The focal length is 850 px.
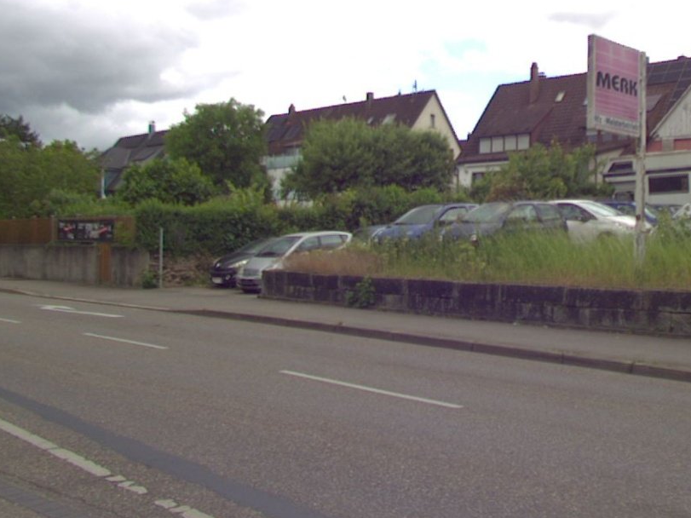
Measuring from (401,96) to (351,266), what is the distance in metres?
52.7

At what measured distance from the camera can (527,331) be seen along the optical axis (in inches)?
506

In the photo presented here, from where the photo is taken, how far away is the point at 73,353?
12.1 metres

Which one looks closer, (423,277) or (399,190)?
(423,277)

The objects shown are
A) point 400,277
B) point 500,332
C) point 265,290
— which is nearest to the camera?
point 500,332

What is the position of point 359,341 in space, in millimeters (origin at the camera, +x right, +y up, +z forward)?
(259, -1225, 13253)

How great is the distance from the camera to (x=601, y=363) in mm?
9894

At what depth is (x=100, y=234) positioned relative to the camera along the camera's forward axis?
28.6 metres

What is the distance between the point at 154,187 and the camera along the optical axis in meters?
38.1

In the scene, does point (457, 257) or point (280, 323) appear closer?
point (280, 323)

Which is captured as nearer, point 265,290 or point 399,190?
point 265,290

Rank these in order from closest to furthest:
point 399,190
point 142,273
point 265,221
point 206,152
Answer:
point 142,273 < point 265,221 < point 399,190 < point 206,152

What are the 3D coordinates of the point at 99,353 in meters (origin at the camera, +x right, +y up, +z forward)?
(-3.24, -1.22, 11.88)

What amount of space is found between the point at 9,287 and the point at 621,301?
21208 mm

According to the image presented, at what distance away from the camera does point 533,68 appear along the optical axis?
57442mm

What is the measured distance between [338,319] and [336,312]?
58.9 inches

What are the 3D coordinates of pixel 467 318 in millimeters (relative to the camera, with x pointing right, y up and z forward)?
(2195, -1031, 15045)

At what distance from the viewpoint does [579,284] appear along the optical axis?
1343cm

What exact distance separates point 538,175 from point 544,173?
0.26 metres

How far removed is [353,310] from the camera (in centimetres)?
1725

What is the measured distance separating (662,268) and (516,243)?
434 cm

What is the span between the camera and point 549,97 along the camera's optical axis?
56983 mm

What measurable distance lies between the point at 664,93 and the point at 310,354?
146ft
